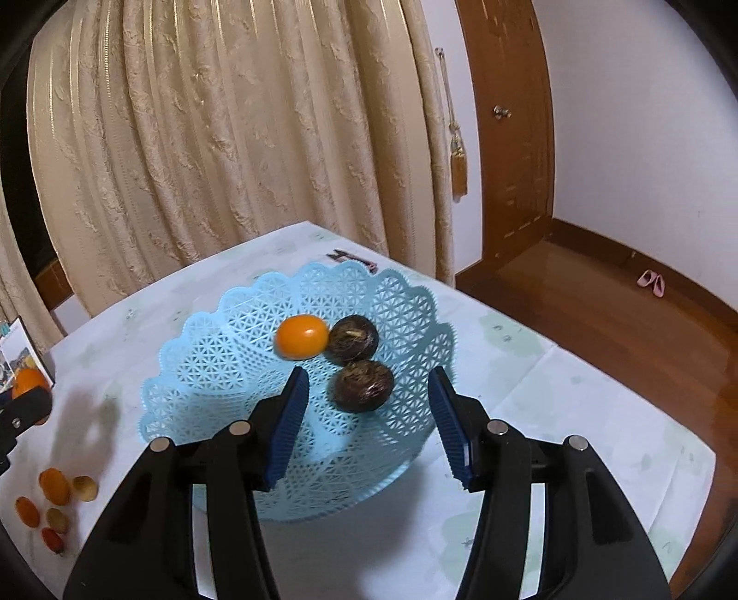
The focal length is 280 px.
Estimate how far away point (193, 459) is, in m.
0.063
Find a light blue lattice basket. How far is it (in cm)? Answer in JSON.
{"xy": [221, 365], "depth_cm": 21.5}
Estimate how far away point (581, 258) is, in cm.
164.0
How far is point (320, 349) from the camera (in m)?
0.219
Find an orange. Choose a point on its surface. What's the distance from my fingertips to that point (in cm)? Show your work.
Where the fingertips would meet: at (368, 381), depth ≈ 12.9 cm
Orange: at (300, 338), depth ≈ 21.2 cm
Ahead = object depth - fingertip depth = 21.2 - 12.9 = 8.3 cm
Right of the fingertips ≈ -5.1 cm
Down from the fingertips ≈ -0.9 cm
Straight-line distance = √(ahead² + right² + down²) = √(8.3² + (-5.1)² + (-0.9)²) = 9.8 cm
